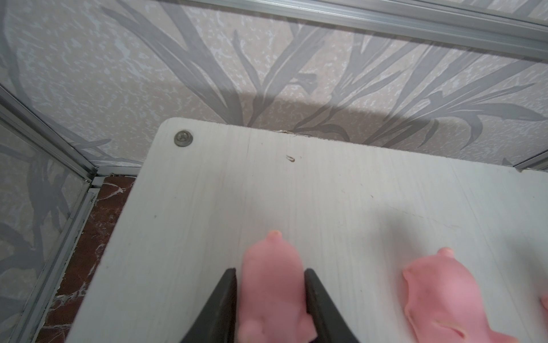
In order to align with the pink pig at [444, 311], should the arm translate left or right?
Right
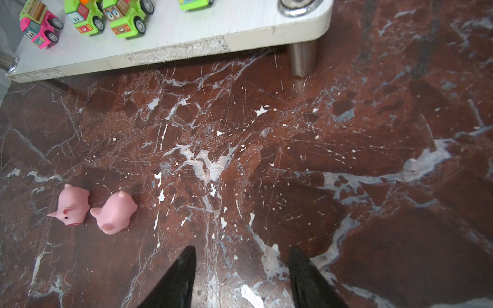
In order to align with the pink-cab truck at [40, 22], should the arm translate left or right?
Left
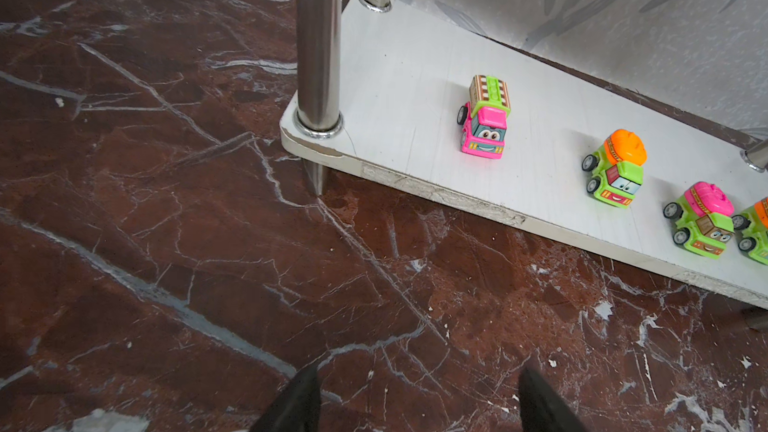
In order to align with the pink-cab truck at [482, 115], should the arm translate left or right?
Right
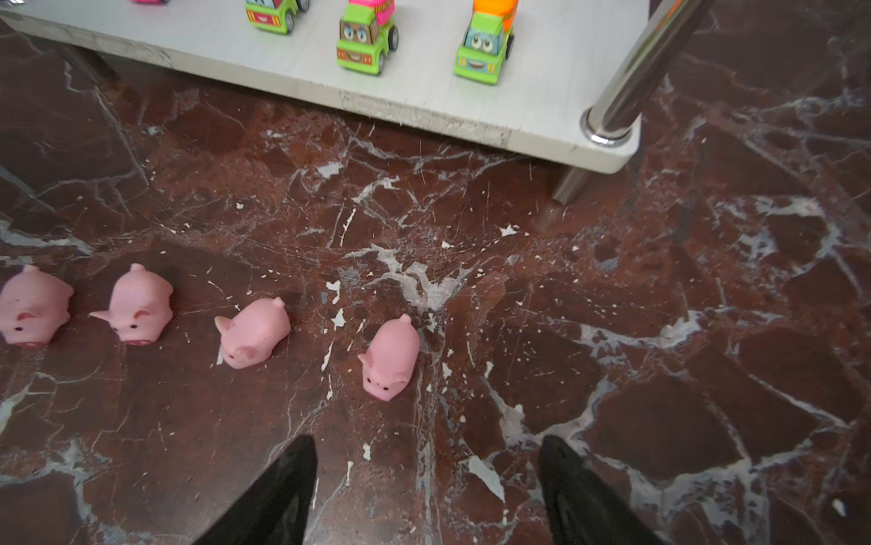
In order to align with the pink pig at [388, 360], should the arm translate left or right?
Left
